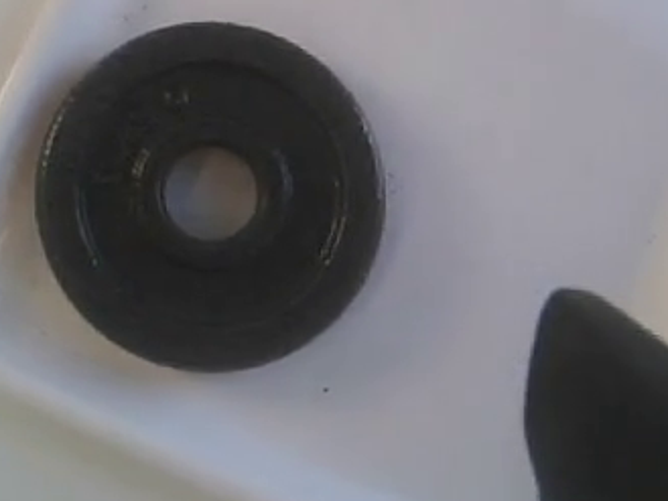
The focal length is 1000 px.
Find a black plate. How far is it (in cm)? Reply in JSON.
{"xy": [210, 197], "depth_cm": 27.0}
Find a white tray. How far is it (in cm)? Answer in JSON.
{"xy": [530, 37], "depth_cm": 28.5}
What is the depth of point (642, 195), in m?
0.277
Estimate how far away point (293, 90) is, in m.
0.265
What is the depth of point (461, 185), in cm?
27.6
